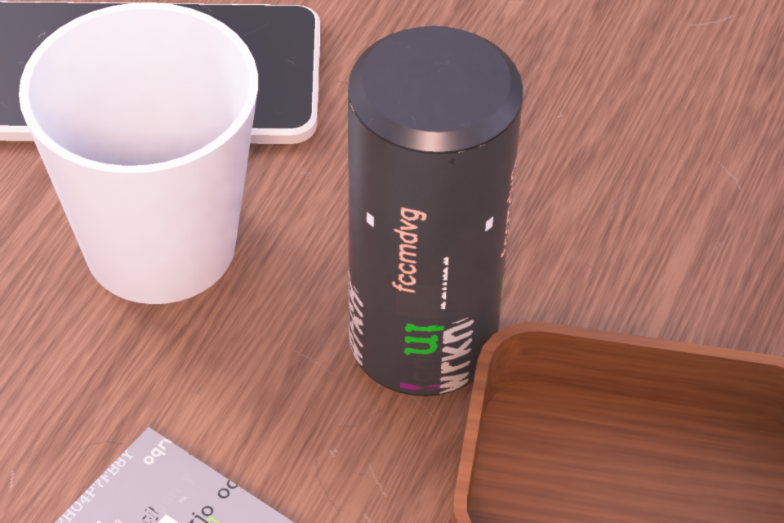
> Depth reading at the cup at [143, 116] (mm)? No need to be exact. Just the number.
655
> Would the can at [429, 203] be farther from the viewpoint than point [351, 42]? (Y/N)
N
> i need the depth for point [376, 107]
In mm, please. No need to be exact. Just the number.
527
